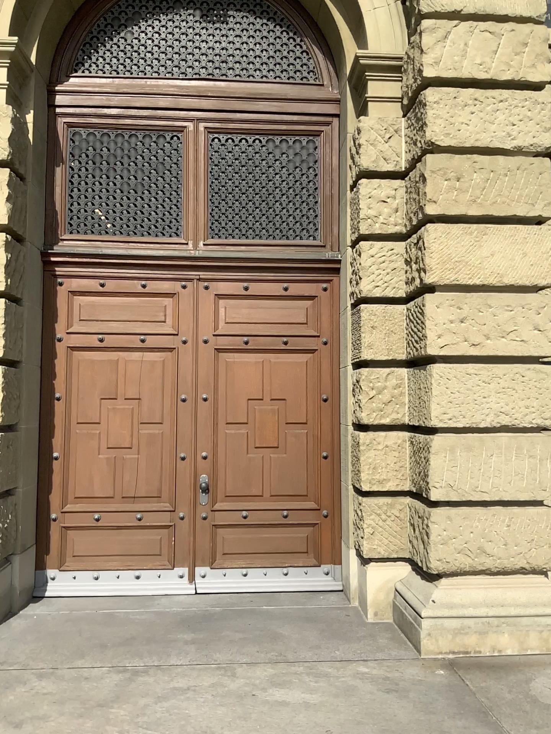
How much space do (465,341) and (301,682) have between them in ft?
8.15

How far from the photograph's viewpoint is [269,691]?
3.46 m

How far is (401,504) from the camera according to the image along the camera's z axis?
15.2 ft

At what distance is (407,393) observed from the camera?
459cm

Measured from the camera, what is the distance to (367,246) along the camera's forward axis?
4.94m

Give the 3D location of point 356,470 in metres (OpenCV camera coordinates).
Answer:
(0.65, 0.89, 4.91)

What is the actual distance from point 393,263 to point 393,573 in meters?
2.36

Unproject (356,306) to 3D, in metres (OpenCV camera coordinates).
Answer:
(0.66, -0.42, 4.97)

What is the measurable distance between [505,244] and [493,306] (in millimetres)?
466

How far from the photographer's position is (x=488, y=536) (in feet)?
13.9

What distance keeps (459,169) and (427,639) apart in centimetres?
327

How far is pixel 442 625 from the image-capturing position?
402cm

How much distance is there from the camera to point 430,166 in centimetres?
450

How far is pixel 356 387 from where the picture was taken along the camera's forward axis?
489 cm

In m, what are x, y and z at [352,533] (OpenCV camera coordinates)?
(0.64, 1.42, 4.98)

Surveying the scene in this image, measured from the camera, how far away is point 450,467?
432 centimetres

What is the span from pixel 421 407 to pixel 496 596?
1368 millimetres
